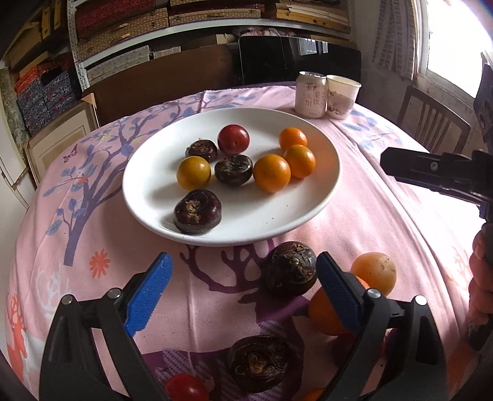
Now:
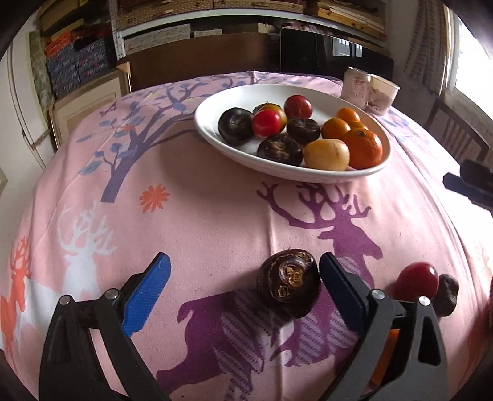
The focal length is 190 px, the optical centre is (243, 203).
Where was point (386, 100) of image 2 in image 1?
[346, 102]
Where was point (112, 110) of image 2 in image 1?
[73, 155]
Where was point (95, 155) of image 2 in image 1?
[57, 213]
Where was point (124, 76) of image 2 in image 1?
[89, 108]
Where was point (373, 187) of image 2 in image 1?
[318, 225]
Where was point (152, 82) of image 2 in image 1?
[117, 111]
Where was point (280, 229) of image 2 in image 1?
[200, 294]
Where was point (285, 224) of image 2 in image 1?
[205, 289]
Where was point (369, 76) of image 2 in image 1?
[324, 79]
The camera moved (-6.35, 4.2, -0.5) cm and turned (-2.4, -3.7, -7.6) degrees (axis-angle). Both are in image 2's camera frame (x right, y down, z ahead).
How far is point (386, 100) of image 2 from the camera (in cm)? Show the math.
Same point in image 1: (346, 102)
Lens distortion: too large to triangulate
Depth by eye ≈ 27.8 cm
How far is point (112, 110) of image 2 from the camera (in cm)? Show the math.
Same point in image 1: (73, 155)
Lens distortion: too large to triangulate
Depth by eye ≈ 35.1 cm
